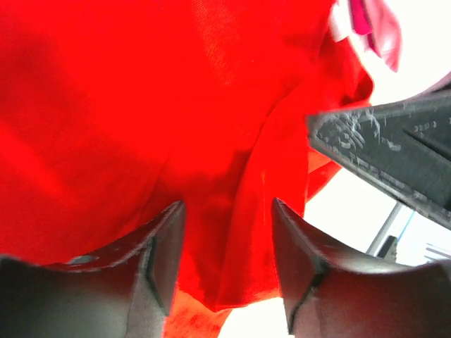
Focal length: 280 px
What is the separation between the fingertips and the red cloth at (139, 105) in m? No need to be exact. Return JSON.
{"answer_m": 0.07}
